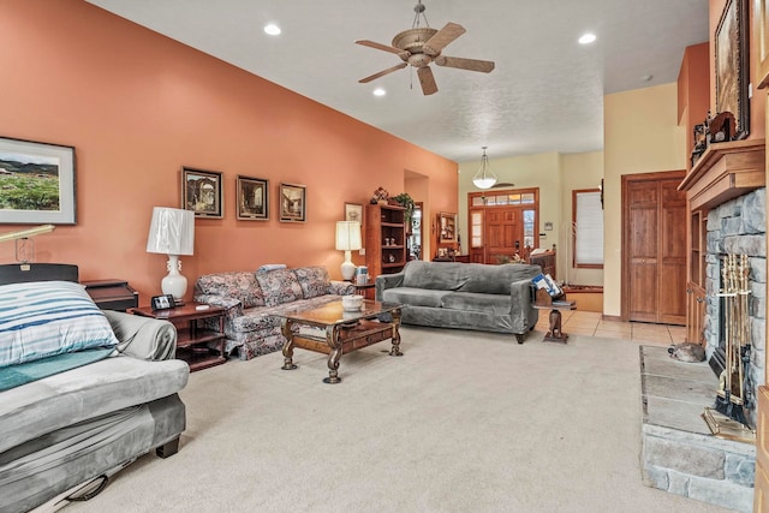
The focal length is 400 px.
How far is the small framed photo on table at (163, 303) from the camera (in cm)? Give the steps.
Endpoints: (151, 304), (175, 300)
Physical span ≈ 22.4 cm
Span in the image = √((175 − 151)² + (304 − 300)²) = 24 px
Distance = focal length × physical span / span in the image = 400 × 22.4 / 24 = 373.3 cm
